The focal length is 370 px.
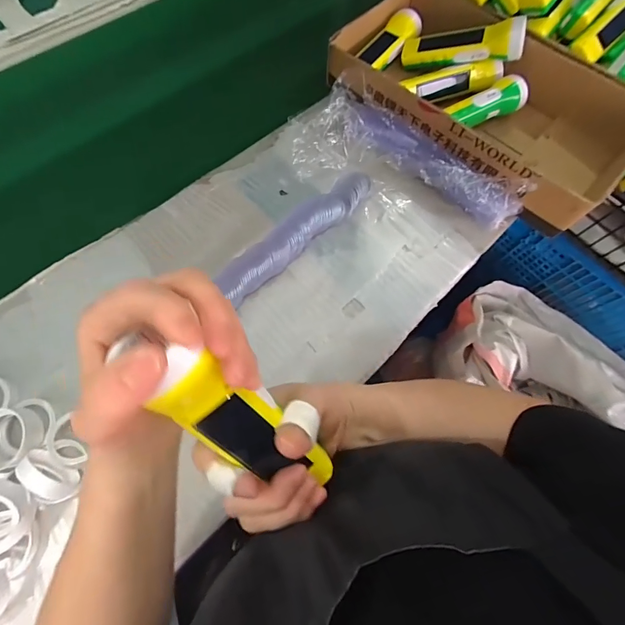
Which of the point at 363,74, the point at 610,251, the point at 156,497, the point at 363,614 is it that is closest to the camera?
the point at 363,614

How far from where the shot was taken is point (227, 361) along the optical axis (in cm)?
17.9

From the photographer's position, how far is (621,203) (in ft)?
2.102

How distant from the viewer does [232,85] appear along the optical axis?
0.587 meters

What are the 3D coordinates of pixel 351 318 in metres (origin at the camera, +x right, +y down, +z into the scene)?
(0.044, 0.005, 0.447)

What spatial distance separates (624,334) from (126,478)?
96.5 centimetres

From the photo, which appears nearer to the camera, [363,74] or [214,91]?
[363,74]

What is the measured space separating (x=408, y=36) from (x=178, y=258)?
50.2cm

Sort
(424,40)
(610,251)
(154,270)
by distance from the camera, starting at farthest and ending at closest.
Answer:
1. (610,251)
2. (424,40)
3. (154,270)

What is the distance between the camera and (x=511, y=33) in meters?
0.488

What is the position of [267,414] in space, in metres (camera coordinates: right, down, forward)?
(-0.027, 0.057, 0.221)

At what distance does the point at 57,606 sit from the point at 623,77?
0.812 metres

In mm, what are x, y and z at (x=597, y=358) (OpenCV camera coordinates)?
(568, 85, 805)

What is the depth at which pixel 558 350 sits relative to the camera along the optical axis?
0.787 metres

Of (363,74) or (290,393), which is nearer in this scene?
(290,393)

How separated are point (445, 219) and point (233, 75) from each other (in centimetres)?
42.8

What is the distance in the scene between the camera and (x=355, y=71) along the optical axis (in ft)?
1.622

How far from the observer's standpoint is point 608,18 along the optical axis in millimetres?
497

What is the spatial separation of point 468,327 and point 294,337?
0.448 metres

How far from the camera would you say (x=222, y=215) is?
47.8 cm

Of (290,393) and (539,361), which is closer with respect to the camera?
(290,393)

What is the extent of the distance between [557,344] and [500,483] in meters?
0.664

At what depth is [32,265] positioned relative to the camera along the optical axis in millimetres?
503
